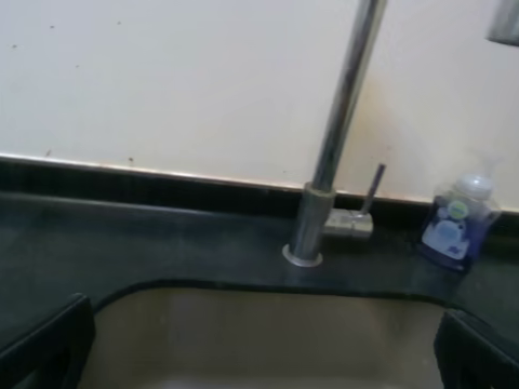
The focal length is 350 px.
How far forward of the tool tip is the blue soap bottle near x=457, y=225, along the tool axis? 31.2 cm forward.
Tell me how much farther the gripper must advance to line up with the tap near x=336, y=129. Approximately 29.0 cm.
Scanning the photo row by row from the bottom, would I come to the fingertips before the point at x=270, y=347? No.
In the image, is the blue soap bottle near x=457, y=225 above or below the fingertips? In the image, the blue soap bottle near x=457, y=225 is above the fingertips.
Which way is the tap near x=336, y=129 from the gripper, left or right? The answer is right.
